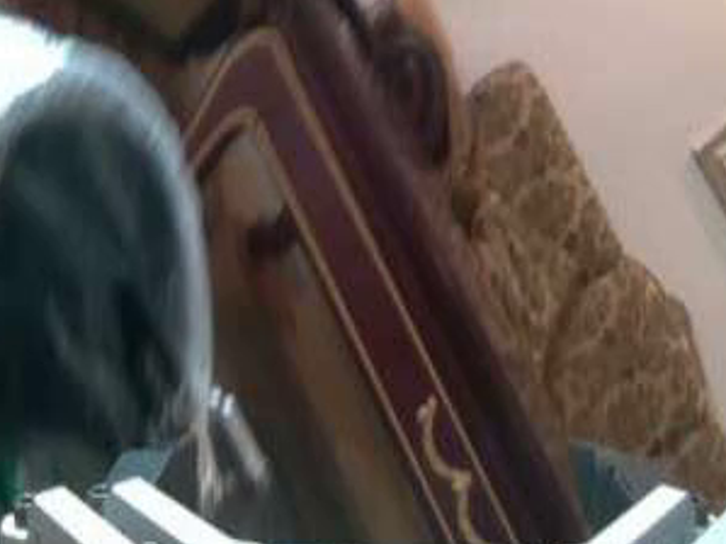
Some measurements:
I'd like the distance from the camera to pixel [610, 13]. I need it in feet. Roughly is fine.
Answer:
~10 feet
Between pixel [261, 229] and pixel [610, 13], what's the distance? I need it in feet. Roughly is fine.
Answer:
~7 feet
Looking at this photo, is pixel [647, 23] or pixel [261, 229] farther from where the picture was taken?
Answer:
pixel [647, 23]
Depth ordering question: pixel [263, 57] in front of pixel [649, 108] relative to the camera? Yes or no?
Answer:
yes
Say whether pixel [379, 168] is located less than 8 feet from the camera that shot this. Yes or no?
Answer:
yes
